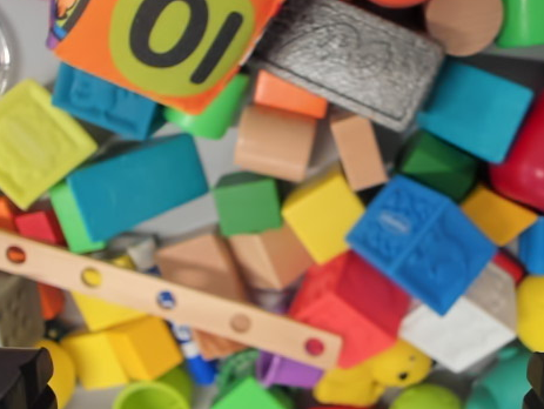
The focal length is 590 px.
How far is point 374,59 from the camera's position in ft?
1.043

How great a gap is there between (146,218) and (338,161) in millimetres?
131

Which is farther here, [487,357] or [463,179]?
[487,357]

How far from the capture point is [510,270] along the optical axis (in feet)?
1.298

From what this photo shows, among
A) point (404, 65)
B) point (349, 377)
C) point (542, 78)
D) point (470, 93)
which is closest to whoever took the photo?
point (404, 65)

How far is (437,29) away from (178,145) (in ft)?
0.589

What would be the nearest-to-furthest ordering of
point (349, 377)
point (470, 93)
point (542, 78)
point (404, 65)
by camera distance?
1. point (404, 65)
2. point (470, 93)
3. point (542, 78)
4. point (349, 377)

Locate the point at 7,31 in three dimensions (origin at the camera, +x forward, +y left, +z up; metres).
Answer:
(0.395, 0.167, 0.110)

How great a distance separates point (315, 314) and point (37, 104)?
20.7cm

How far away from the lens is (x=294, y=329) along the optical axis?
376 millimetres

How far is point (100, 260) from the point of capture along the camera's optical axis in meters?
0.391

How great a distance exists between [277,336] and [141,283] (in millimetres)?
94

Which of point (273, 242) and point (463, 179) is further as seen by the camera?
point (273, 242)

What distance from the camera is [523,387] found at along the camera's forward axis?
396 millimetres

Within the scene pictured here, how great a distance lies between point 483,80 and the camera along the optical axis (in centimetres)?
33.6

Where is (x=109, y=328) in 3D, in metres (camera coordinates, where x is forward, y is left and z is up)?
(0.438, 0.116, -0.089)

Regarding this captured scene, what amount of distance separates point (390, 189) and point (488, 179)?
0.066 meters

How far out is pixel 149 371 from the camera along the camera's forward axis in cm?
42.1

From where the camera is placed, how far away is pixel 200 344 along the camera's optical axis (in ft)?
1.421

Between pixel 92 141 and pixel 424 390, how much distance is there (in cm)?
28.2

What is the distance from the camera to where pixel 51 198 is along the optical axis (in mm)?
378

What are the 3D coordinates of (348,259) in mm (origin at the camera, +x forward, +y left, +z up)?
(379, -49, -35)

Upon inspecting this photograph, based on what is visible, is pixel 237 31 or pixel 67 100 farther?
pixel 67 100
